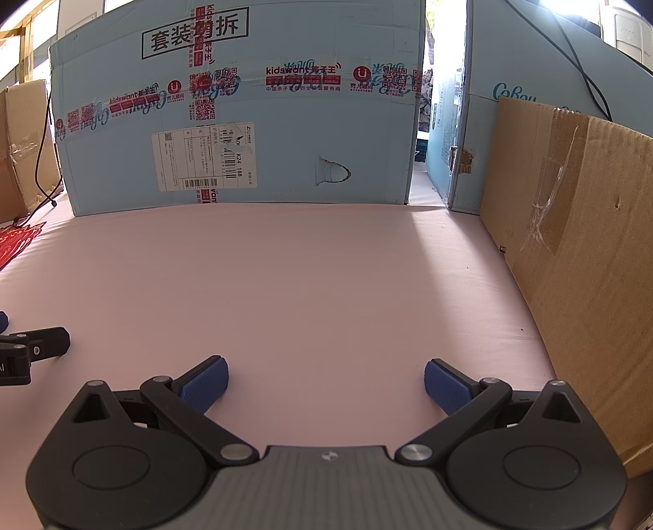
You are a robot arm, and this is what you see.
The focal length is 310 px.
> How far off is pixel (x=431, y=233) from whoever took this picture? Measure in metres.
About 0.285 metres.
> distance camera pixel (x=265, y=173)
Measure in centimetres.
It's roughly 32.6 centimetres from the lens.
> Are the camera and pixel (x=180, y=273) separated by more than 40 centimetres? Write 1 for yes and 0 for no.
0
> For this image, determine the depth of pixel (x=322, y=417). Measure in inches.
5.1 inches or so.
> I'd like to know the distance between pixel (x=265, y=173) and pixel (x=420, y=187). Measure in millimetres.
208 millimetres
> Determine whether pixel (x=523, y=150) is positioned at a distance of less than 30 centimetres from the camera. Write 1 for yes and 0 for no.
1
